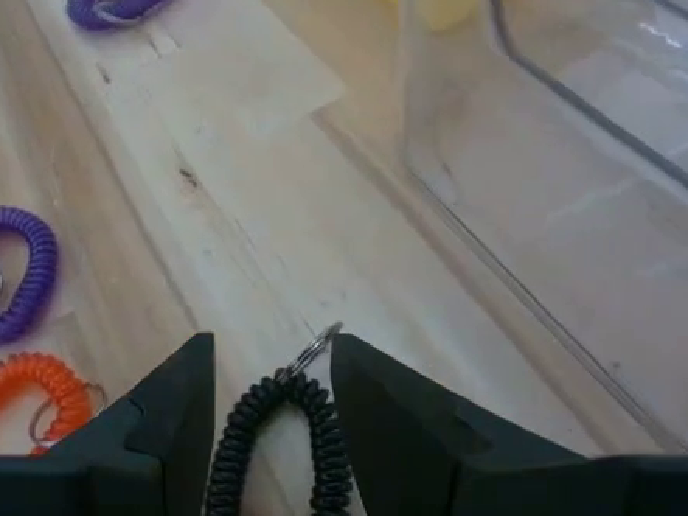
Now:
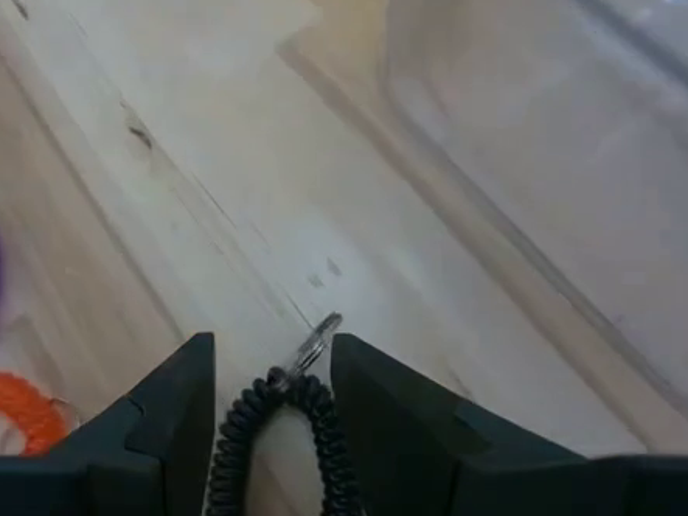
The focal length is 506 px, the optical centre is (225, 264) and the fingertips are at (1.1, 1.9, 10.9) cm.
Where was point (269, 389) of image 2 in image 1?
[274, 386]
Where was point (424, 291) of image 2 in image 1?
[421, 316]
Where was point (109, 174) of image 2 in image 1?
[158, 205]
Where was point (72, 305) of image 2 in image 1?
[112, 306]
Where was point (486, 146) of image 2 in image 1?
[486, 206]
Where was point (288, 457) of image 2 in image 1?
[287, 454]
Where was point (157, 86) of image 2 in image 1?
[207, 139]
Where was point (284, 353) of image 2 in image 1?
[291, 359]
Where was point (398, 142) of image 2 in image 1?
[408, 196]
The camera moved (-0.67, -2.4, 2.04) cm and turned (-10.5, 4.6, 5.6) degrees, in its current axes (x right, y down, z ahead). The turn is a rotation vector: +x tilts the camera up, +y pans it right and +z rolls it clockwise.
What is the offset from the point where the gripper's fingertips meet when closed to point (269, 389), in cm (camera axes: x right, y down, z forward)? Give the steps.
Match in image 1: (274, 386)
Lens distortion: small
With the camera's turn undone = (274, 386) rotated by (10.5, -4.6, -5.6) degrees = (239, 288)
Disparity in y = 288 - 389 = -101 px
Pixels from centre = 288 - 264 = 24 px
Depth = (focal length * move down - pixels from centre * move ahead) / disparity = (506 * (-2.4) - 24 * 2.04) / (-101) = (-1214.4 - 48.96) / (-101) = -1263.36 / (-101) = 12.5 cm
Right of the camera = (x - centre x) * depth / focal length = (269 - 225) * 12.5 / 506 = 1.1 cm
Down from the camera = (y - centre y) * depth / focal length = (389 - 264) * 12.5 / 506 = 3.1 cm
From the fingertips = (right, down, depth) - fingertips = (1.1, 3.1, 12.5) - (1.1, 1.9, 10.9) = (0.0, 1.2, 1.6) cm
Between the fingers? maybe
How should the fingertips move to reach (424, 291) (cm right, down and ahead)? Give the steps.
Match in image 1: (421, 316)
Lens distortion: small
With the camera's turn undone = (421, 316) rotated by (10.5, -4.6, -5.6) degrees = (375, 206)
Disparity in y = 206 - 291 = -85 px
Pixels from centre = 206 - 264 = -58 px
Depth = (focal length * move down - pixels from centre * move ahead) / disparity = (506 * (-2.4) - (-58) * 2.04) / (-85) = (-1214.4 - (-118.32)) / (-85) = -1096.08 / (-85) = 12.9 cm
Right of the camera = (x - centre x) * depth / focal length = (424 - 225) * 12.9 / 506 = 5.1 cm
Down from the camera = (y - centre y) * depth / focal length = (291 - 264) * 12.9 / 506 = 0.7 cm
From the fingertips = (right, down, depth) - fingertips = (5.1, 0.7, 12.9) - (1.1, 1.9, 10.9) = (4.0, -1.2, 2.0) cm
Between the fingers? no
